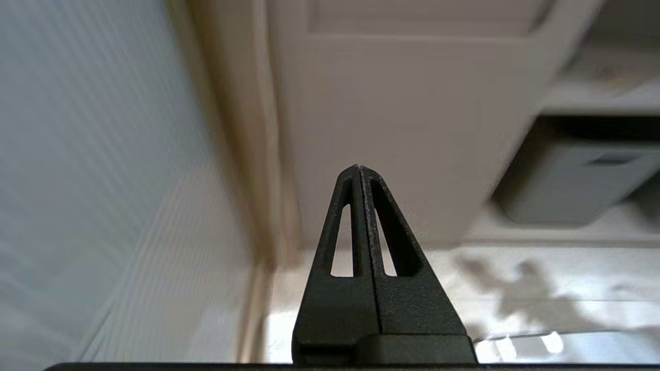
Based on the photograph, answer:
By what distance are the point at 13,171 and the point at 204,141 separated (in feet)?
0.81

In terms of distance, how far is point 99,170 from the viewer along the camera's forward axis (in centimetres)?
22.9

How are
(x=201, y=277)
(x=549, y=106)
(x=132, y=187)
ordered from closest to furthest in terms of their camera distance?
(x=132, y=187) → (x=201, y=277) → (x=549, y=106)

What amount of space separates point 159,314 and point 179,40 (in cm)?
26.8

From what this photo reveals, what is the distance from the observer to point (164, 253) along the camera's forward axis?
12.79 inches

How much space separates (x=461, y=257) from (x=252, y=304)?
0.51 m

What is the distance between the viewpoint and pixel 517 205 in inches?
30.92

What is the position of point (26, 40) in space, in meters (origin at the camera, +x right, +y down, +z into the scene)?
(-0.160, -0.078, 0.175)

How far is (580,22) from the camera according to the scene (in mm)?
409

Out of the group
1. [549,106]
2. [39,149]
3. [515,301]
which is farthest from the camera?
[515,301]

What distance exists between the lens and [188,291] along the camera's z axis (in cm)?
38.4

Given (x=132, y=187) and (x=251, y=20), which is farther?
(x=251, y=20)

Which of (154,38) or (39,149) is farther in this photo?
(154,38)

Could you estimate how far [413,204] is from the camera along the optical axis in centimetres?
70.6

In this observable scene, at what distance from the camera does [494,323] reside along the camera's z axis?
2.389 feet

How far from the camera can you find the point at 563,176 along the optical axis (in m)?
0.68

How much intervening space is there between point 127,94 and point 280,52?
0.23 meters

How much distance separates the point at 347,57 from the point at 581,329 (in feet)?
2.50

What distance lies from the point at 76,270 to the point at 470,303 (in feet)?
2.48

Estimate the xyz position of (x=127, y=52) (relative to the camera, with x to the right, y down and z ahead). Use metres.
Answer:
(-0.156, -0.105, 0.255)

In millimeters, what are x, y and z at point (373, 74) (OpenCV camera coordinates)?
(60, -161, 468)

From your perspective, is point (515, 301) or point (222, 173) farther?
point (515, 301)

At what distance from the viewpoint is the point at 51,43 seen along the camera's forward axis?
0.19 metres
